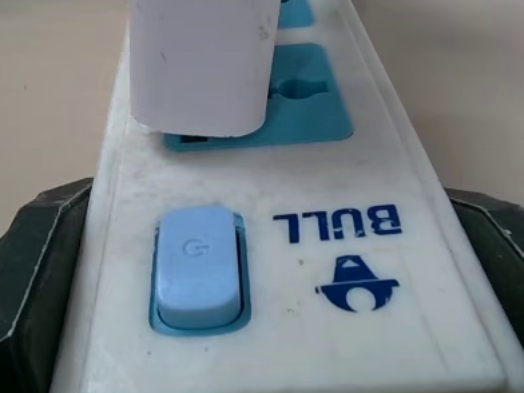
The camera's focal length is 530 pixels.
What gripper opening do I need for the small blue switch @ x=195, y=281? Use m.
About 0.011 metres, judging by the image.

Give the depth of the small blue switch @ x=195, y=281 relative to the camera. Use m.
Looks like 0.067 metres.

